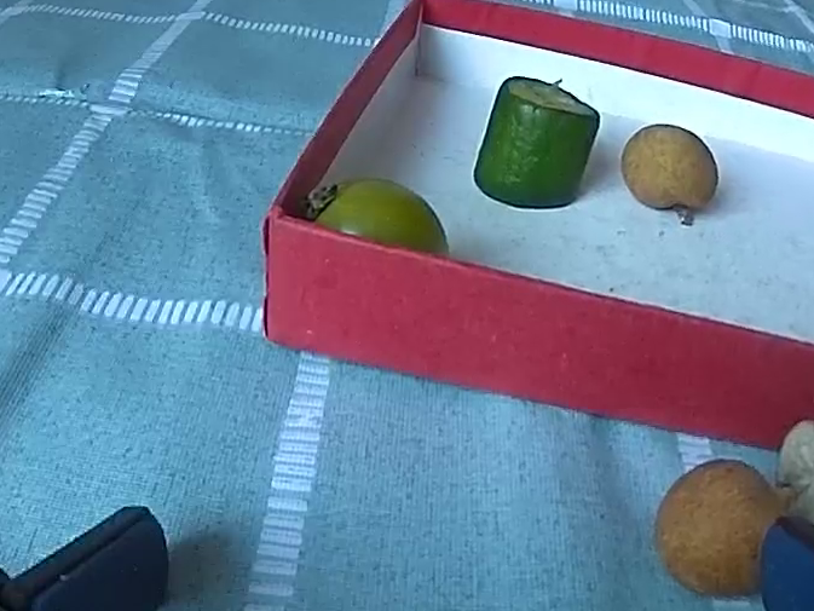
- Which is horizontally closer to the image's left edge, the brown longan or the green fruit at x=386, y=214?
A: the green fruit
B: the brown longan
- A: the green fruit
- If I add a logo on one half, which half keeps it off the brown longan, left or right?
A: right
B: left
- B: left
